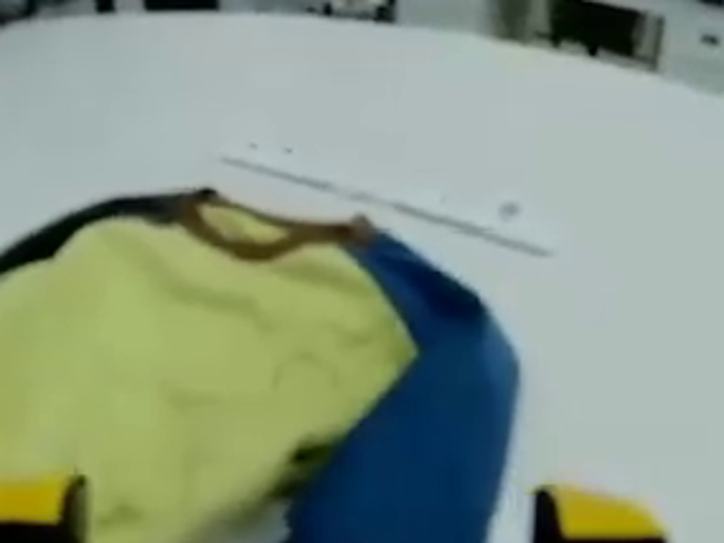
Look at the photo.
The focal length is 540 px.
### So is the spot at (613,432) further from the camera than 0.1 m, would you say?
Yep.

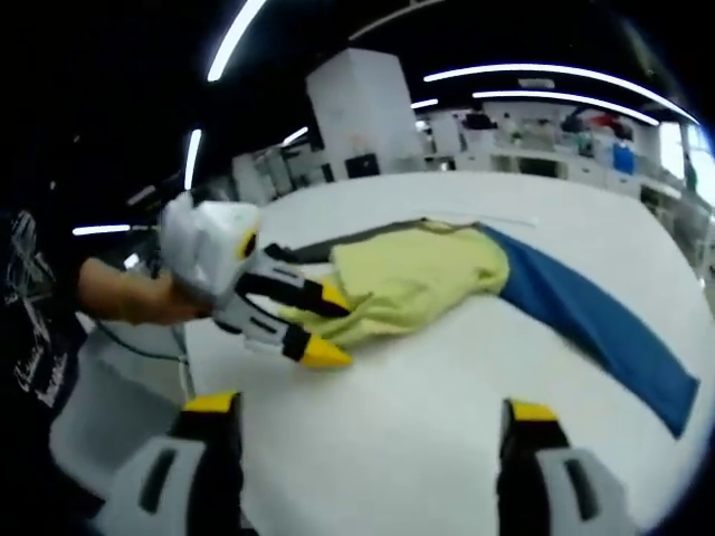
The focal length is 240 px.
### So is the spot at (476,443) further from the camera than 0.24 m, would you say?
Nope.

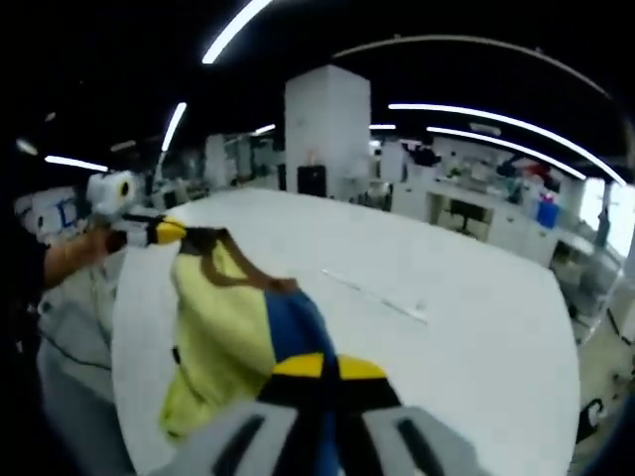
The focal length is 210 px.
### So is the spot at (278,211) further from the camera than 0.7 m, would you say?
Yep.

